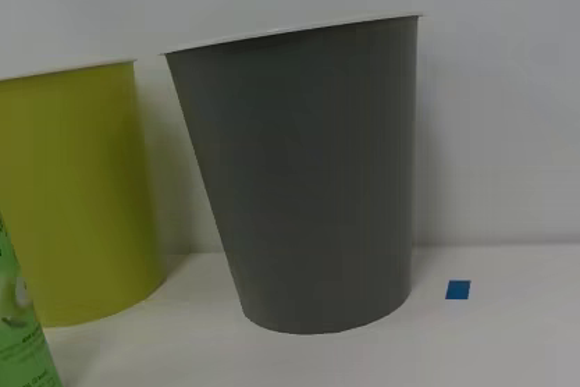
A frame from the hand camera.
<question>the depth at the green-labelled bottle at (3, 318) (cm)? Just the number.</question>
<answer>35.1</answer>
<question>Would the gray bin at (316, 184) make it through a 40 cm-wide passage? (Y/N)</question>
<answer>Y</answer>
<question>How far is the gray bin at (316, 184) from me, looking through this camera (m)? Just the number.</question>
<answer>0.388</answer>
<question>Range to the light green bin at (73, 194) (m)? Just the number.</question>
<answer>0.481</answer>
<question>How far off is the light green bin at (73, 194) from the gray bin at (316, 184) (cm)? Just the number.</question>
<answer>23.2</answer>
